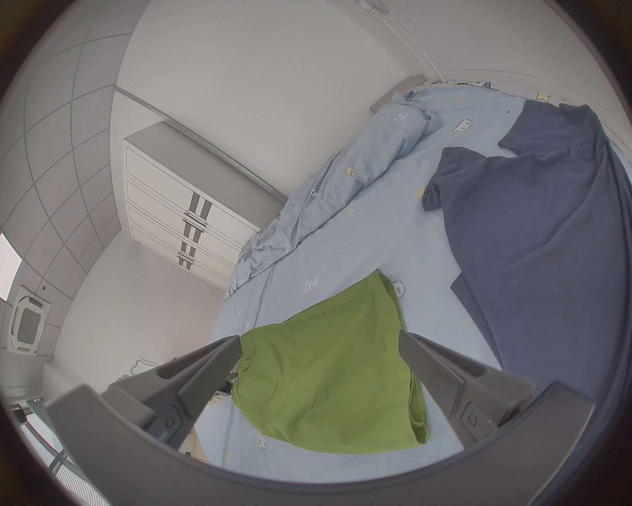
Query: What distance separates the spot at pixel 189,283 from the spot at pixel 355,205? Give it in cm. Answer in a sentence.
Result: The distance from the spot at pixel 189,283 to the spot at pixel 355,205 is 274.7 cm.
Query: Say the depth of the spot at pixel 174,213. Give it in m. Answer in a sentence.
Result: The spot at pixel 174,213 is at a depth of 1.339 m.
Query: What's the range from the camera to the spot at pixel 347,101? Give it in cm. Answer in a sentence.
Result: Seen from the camera, the spot at pixel 347,101 lies at a depth of 100.4 cm.
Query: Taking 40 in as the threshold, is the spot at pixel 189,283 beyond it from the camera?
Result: yes
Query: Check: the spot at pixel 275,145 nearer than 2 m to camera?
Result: yes
